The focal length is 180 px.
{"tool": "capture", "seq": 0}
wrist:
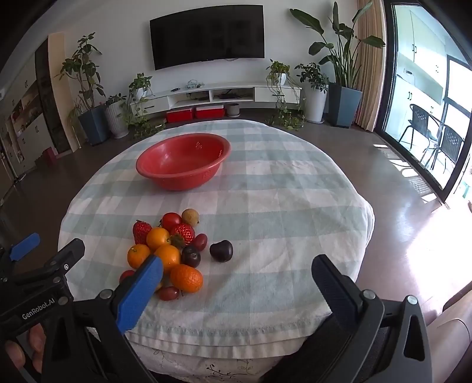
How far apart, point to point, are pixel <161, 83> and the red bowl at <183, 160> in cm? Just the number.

217.2

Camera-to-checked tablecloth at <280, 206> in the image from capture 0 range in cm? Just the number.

29.9

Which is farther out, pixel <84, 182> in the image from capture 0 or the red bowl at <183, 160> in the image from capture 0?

pixel <84, 182> in the image from capture 0

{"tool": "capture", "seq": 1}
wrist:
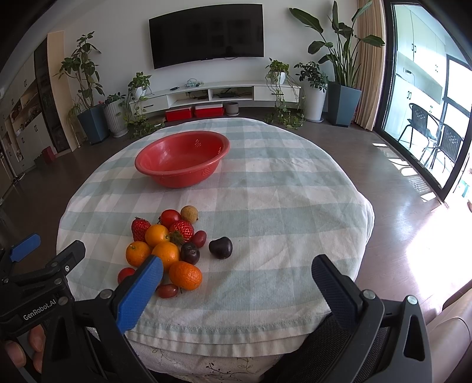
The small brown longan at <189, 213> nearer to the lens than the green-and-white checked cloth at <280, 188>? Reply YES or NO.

YES

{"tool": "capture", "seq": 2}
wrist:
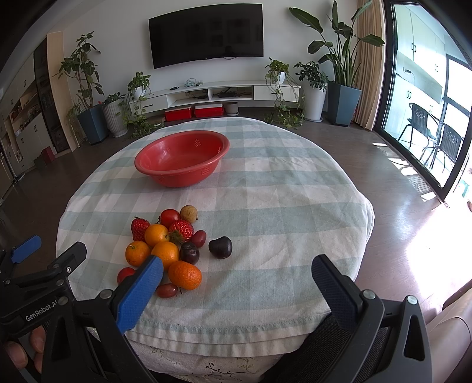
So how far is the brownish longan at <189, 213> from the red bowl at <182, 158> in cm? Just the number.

20.1

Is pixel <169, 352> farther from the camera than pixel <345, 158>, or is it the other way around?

pixel <345, 158>

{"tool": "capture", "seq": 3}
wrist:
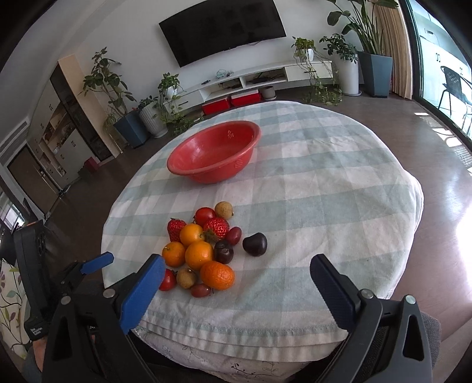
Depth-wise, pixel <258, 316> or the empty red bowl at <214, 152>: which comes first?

pixel <258, 316>

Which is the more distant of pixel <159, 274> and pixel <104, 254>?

pixel <104, 254>

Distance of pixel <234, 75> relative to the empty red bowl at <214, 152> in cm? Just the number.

181.9

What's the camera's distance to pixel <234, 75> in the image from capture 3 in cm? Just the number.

165.5

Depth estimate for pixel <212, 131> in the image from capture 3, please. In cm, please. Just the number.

40.2

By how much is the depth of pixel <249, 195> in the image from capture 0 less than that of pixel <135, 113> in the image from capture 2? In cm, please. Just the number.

140.0

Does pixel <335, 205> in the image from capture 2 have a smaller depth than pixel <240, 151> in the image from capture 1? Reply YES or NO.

YES

